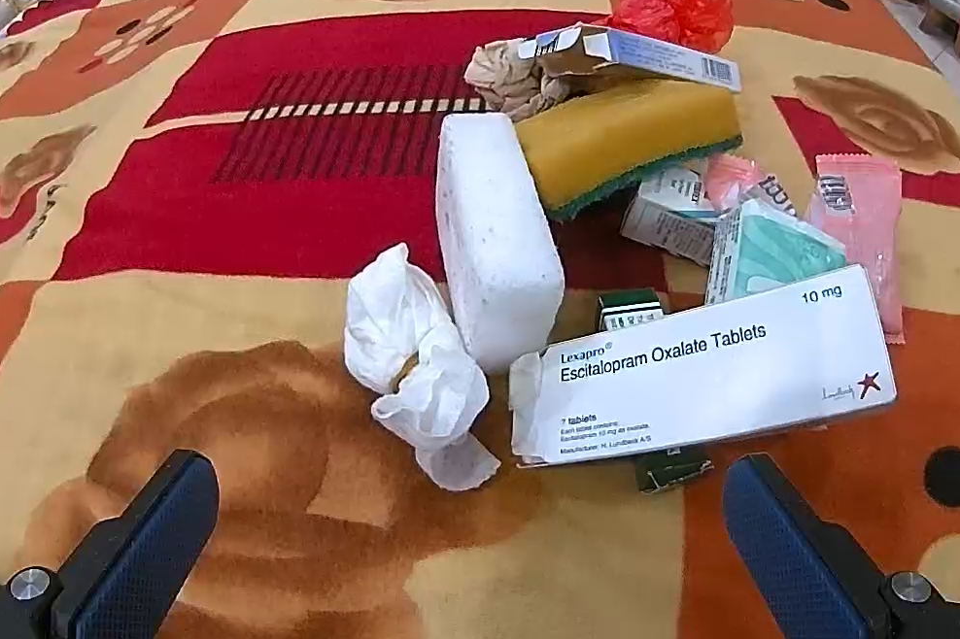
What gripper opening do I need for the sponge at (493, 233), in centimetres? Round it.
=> Maybe 4cm.
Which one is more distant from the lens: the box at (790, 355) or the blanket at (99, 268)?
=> I think the blanket.
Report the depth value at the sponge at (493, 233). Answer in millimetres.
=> 191mm.
